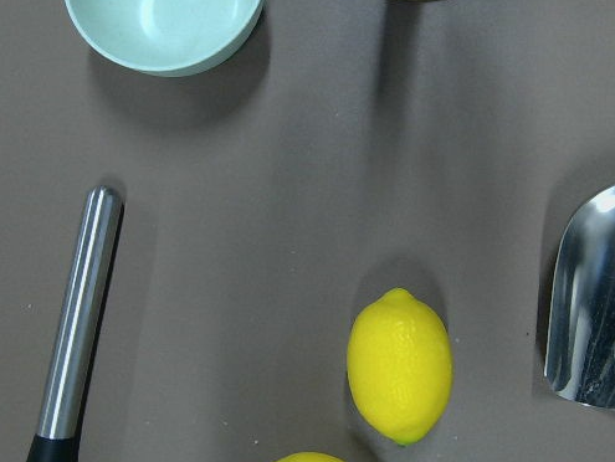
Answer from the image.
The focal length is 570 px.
### what is distance of the spot at (296, 309) to the camera
Use inches. Leave out the unit.
15.6

### So how far away from us is the spot at (292, 119) in this picture? Use inches. Leave out the unit.
16.1

### Find the distance between the spot at (288, 371) and the camera. Use inches. Leave out the unit.
15.5

### I'd like the distance from the camera to the spot at (539, 188). Use inches. Leave out the unit.
15.1

### What's the as-the-crow-flies distance from the spot at (288, 371) to the spot at (292, 119)? Use inches. Leave out the unit.
6.9

### Check whether the distance from the camera to the spot at (136, 167) exceeds 9 in. (yes/no)
Yes

### depth from camera for the spot at (415, 22)
Use inches. Leave out the unit.
16.0

### Quick one: depth of the spot at (26, 309)? Use inches. Leave out the unit.
16.4

